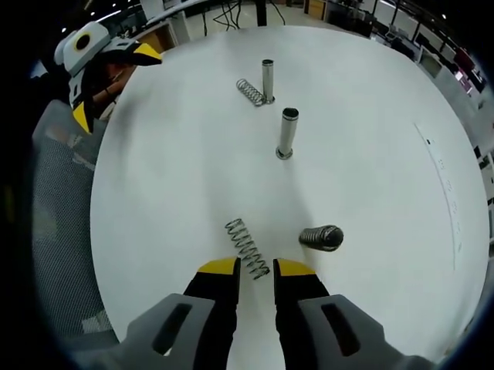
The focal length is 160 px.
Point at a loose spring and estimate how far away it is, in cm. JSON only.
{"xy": [243, 243], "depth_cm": 13.4}
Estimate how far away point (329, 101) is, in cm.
18.0
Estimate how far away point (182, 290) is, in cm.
12.2
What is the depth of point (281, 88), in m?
0.19
